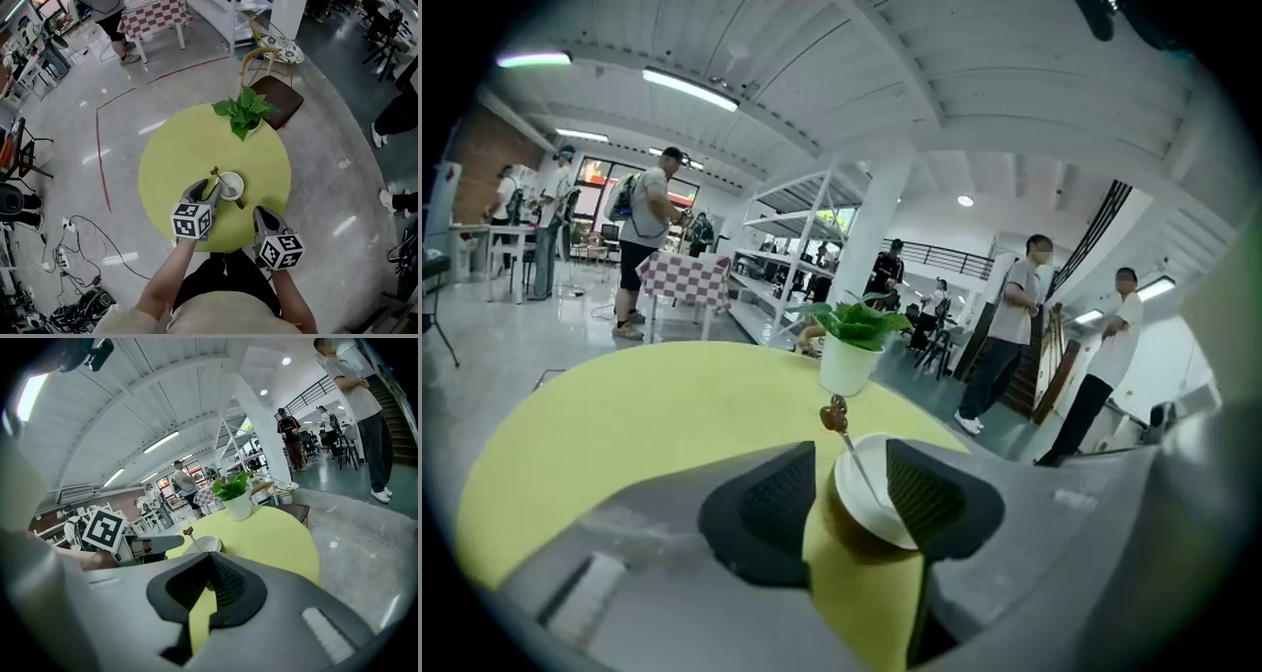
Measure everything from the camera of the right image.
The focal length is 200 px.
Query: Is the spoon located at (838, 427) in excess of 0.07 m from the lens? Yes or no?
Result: yes
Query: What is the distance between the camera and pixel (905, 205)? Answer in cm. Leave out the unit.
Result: 617.4
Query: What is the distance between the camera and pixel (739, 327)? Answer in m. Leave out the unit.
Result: 2.477
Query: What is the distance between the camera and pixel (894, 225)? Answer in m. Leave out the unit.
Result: 6.526
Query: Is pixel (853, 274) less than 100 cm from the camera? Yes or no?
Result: no
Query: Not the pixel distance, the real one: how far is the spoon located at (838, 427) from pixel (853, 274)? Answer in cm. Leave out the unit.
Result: 175.0
